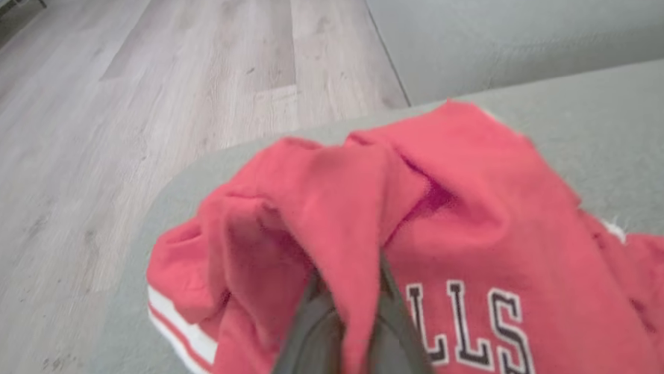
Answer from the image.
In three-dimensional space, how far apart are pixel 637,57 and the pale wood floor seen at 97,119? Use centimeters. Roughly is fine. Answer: 137 cm
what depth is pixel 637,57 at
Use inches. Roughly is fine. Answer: 17 in
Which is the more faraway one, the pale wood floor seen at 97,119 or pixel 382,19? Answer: The pale wood floor seen at 97,119
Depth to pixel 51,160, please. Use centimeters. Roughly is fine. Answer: 109 cm
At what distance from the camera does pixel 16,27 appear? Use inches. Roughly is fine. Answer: 82 in
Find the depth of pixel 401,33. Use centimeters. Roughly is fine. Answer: 75 cm
